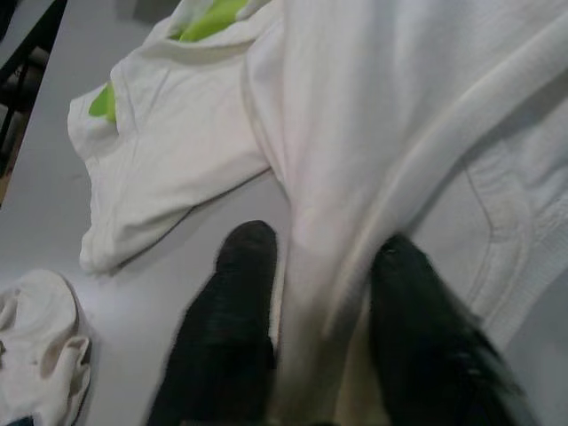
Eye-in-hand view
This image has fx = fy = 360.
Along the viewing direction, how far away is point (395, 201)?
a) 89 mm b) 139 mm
a
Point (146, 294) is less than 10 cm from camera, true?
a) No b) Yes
a
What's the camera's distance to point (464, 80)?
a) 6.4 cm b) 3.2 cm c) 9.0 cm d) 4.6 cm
c
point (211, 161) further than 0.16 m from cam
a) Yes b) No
a
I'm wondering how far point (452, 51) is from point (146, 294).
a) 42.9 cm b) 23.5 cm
b
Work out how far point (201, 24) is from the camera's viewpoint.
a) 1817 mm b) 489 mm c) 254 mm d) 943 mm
c
